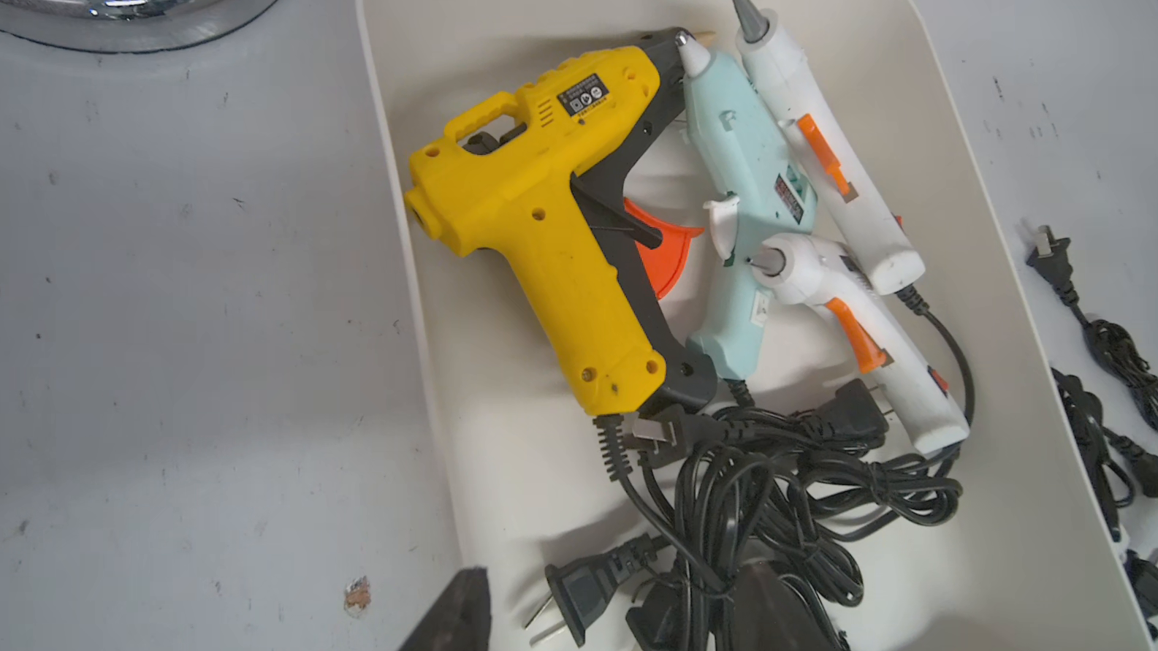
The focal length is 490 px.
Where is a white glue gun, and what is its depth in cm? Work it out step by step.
Location: (807, 269)
Edge pixels: (774, 235), (965, 438)
Apparent size = √((965 - 774)² + (438 - 235)²) = 279 px
Physical size ≈ 12.4 cm
Distance from the camera = focal length · physical size / apparent size = 490 · 12.4 / 279 = 21.8 cm
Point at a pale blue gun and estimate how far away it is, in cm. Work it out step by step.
Location: (763, 204)
Edge pixels: (708, 207), (815, 203)
Apparent size = √((815 - 708)² + (207 - 203)²) = 107 px
Physical size ≈ 5.3 cm
Distance from the camera = focal length · physical size / apparent size = 490 · 5.3 / 107 = 24.3 cm
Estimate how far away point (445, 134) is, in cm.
18.5
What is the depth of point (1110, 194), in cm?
41.8
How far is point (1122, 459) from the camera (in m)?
0.332
